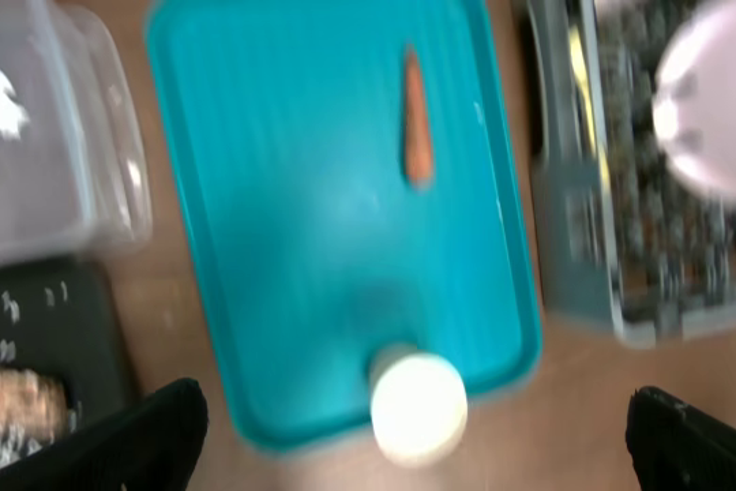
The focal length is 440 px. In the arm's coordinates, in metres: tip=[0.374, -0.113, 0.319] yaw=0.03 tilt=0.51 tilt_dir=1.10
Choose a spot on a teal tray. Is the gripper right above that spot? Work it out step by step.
Teal tray: at (352, 265)
Going straight down, the gripper lands at: (325, 277)
Offset right in the image ≈ 0.024 m
Offset up in the image ≈ 0.011 m
Image right, in the arm's axes = (cos(yaw), sin(yaw)) = (cos(0.03), sin(0.03)) = (1.000, 0.030)
Image up, in the arm's axes = (-sin(yaw), cos(yaw)) = (-0.030, 1.000)
Move = offset right × image right + offset up × image up = 0.024 × (1.000, 0.030) + 0.011 × (-0.030, 1.000) = (0.024, 0.012) m
Target = tip + move = (0.374, -0.113) + (0.024, 0.012) = (0.398, -0.101) m
Distance to move = √(0.024² + 0.012²) = 0.027 m
Lined up (within 0.02 m)? 0.027 ≥ 0.02, so no
